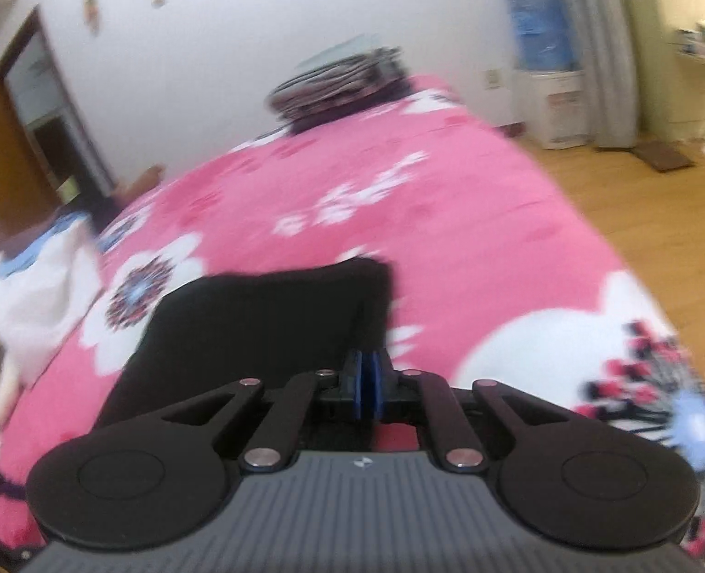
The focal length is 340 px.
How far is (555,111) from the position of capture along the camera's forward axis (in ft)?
4.11

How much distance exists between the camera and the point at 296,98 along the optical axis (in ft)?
2.05

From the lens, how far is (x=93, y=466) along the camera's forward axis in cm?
4.5

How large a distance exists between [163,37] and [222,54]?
1.314ft

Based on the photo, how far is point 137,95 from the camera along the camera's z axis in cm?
147.7

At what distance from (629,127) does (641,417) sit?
1513 mm

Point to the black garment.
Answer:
[264,323]

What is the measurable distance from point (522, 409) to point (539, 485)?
1.18 inches

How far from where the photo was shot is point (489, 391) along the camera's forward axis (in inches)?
3.23

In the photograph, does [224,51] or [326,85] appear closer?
[326,85]

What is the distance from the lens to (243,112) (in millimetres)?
1504

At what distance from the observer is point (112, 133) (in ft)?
5.42

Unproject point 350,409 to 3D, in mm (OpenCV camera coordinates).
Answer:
(-1, 34, 91)

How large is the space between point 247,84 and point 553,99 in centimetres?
144.9

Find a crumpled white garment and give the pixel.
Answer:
[35,295]

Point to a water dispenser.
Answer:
[547, 65]

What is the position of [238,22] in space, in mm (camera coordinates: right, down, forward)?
(-542, -1227, 1190)

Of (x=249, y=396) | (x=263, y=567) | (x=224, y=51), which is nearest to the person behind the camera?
(x=263, y=567)

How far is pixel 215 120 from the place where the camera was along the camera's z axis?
154.4 centimetres

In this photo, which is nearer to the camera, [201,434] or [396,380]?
[201,434]
